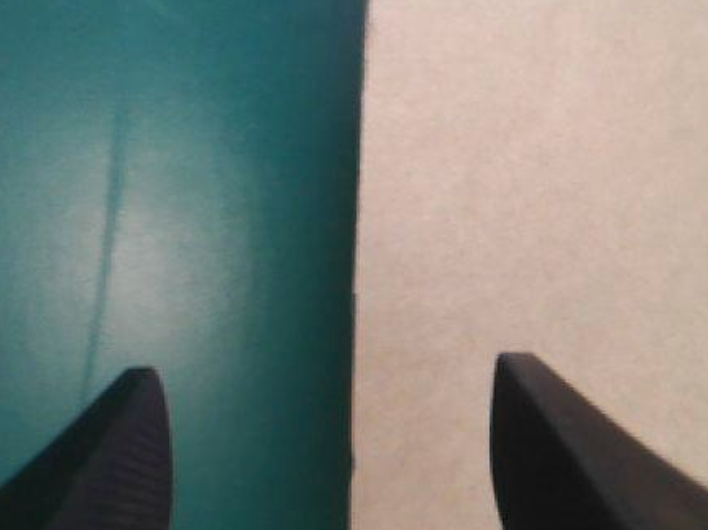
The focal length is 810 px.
* **depth to the surface at (454, 388) (centimetres):** 20.3
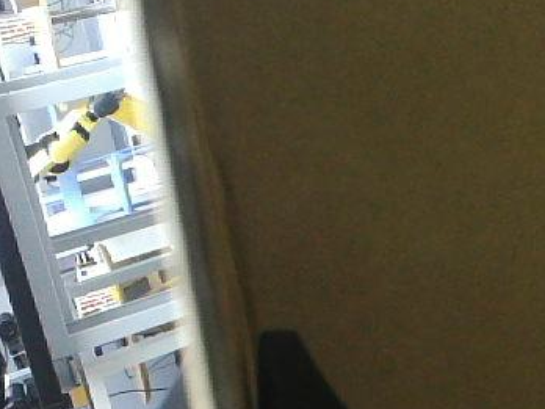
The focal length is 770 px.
* **depth to the surface at (115, 284) (centimetres):** 341.8
